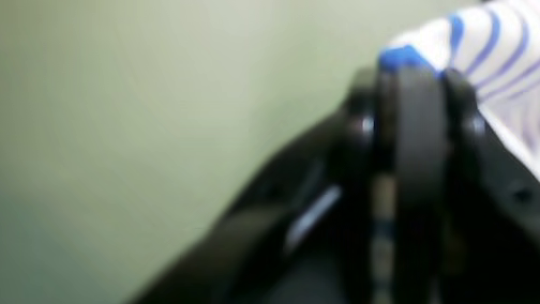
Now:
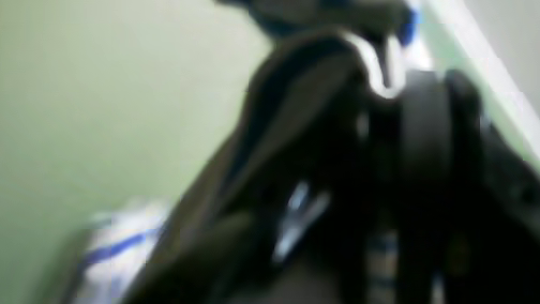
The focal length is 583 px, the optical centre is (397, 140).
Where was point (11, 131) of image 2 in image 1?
[26, 35]
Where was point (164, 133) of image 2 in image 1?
[217, 12]
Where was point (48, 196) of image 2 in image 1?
[87, 103]
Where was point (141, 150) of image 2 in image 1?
[193, 36]
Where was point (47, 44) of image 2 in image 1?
out of view
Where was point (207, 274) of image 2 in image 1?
on the gripper
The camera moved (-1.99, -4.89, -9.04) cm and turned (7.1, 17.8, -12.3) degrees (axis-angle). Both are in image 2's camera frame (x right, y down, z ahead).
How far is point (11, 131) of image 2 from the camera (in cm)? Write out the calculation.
Match in image 1: (26, 35)
Lens distortion: small
With the camera's turn undone = (26, 35) rotated by (-7.1, -17.8, 12.3) degrees = (-249, -32)
Disparity in x = -249 − 11 = -260 px
Pixels from centre = -249 − 397 = -646 px
Depth = (focal length × move right − pixels from centre × move ahead) / disparity = (583 × (-1.99) − (-646) × (-9.04)) / (-260) = (-1160.17 − 5839.84) / (-260) = -7000.01 / (-260) = 26.9 cm
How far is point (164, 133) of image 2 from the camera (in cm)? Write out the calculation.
Match in image 1: (217, 12)
Lens distortion: small
With the camera's turn undone = (217, 12) rotated by (-7.1, -17.8, 12.3) degrees = (29, 12)
Disparity in x = 29 − 164 = -135 px
Pixels from centre = 29 − 397 = -368 px
Depth = (focal length × move right − pixels from centre × move ahead) / disparity = (583 × (-1.99) − (-368) × (-9.04)) / (-135) = (-1160.17 − 3326.72) / (-135) = -4486.89 / (-135) = 33.2 cm
